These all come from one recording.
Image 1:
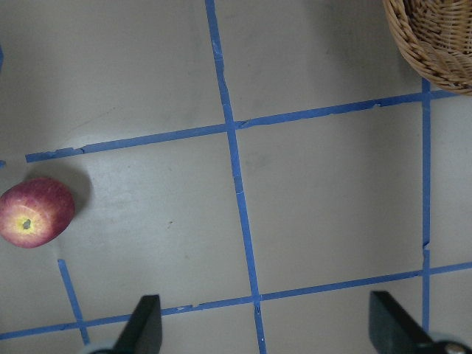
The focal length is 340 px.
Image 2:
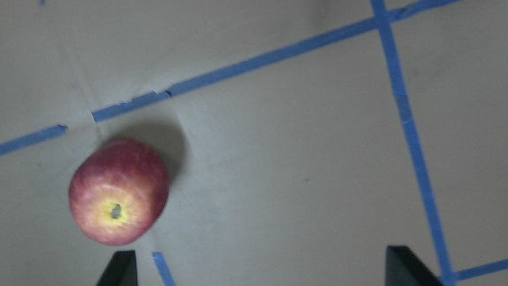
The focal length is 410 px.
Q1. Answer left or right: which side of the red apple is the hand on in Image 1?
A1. right

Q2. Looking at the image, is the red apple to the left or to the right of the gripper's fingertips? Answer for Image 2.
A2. left

